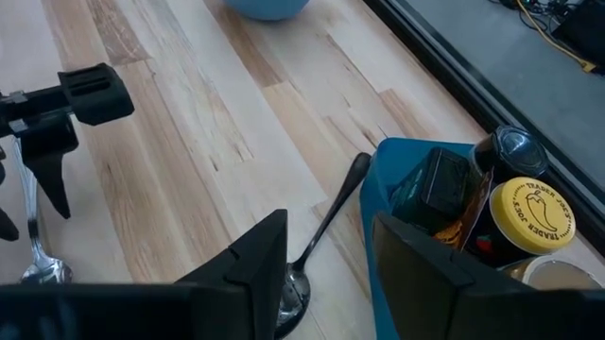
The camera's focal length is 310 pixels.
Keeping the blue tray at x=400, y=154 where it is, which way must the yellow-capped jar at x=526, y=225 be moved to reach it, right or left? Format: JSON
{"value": "left"}
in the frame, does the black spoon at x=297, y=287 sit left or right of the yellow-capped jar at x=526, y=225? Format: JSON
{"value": "left"}
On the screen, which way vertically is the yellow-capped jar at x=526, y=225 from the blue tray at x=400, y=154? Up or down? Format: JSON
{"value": "down"}
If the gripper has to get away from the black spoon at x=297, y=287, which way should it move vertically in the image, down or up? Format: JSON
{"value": "up"}
